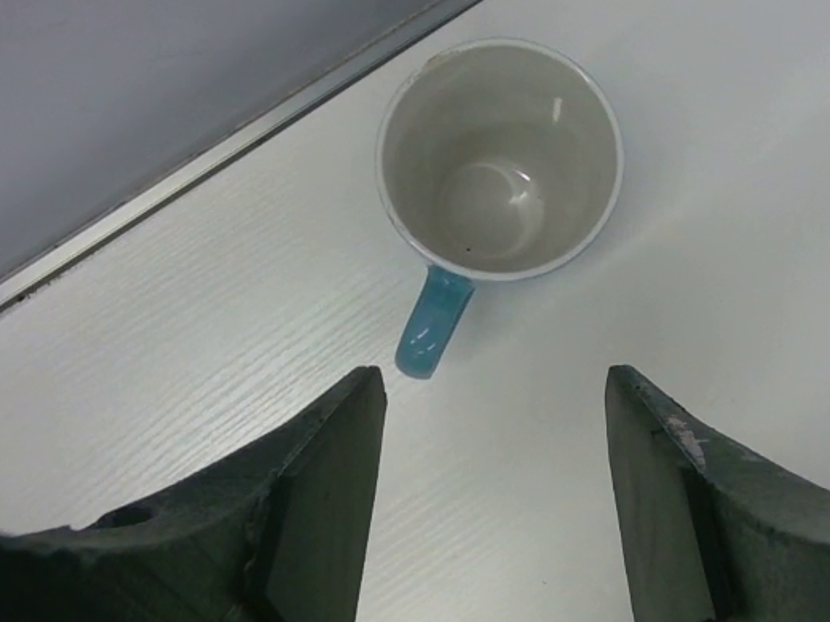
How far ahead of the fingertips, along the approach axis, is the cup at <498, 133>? Around 16.5 cm to go.
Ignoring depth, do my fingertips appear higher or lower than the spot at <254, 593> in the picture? In the picture, the fingertips appear higher than the spot at <254, 593>.
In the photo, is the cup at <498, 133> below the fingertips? No.
